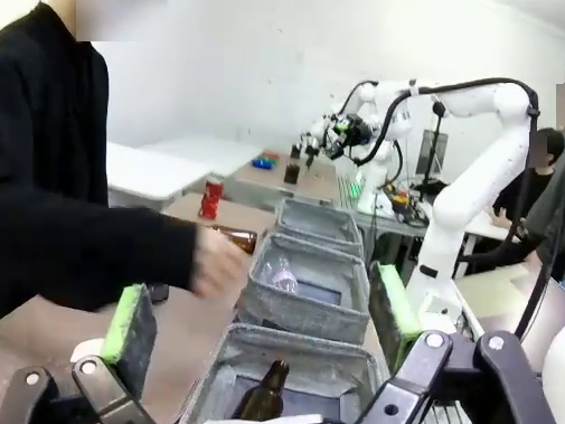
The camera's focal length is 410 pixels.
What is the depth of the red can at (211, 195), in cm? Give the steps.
Real size ≈ 11.9 cm
Edges: (206, 219), (216, 179)
Apparent size = √((216 − 206)² + (219 − 179)²) = 41 px
Depth = focal length × real size ÷ apparent size = 410 × 11.9 ÷ 41 = 119.0 cm
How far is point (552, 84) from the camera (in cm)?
309.2
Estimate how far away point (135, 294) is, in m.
0.13
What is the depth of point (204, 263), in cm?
45.2
